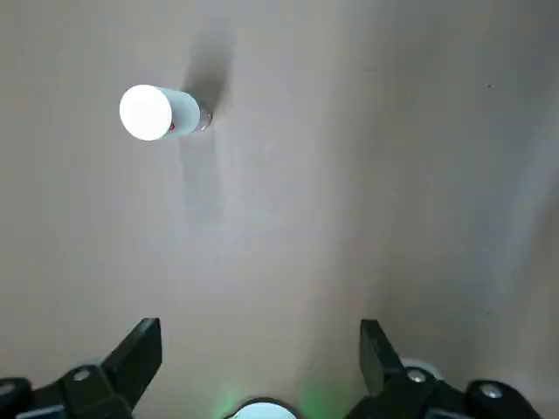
To point directly at the oil pot seen at (159, 113), which way does the arm need to shift in the wrist camera view, upward or downward?
Up
I need the approach-axis distance from the fingertips to the oil pot seen at (159, 113).
About 23.2 cm
Should the hand be moved left or right to match up with the oil pot seen at (159, 113)?
Left
